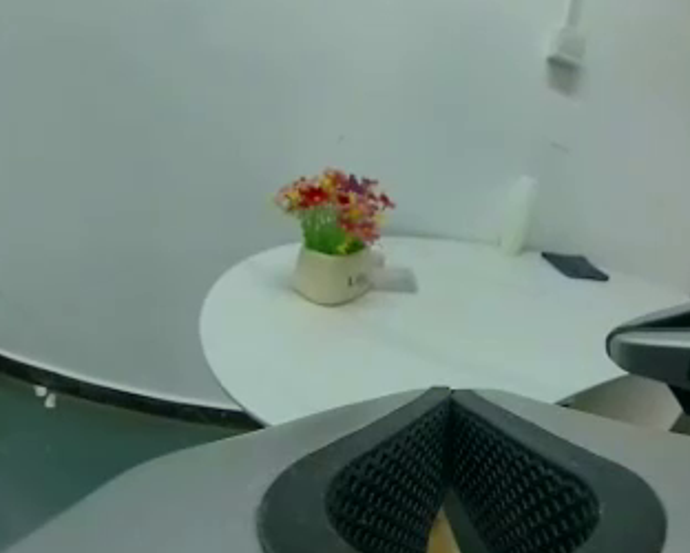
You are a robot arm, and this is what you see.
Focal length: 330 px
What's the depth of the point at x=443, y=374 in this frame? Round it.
0.40 meters or so.

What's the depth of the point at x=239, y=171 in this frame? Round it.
0.79 meters or so.

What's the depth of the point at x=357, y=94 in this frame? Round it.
0.71 meters or so.

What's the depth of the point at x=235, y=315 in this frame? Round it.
0.48 meters or so.

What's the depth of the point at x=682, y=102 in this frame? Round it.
0.62 meters or so.

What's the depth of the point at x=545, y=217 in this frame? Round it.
0.81 meters or so.

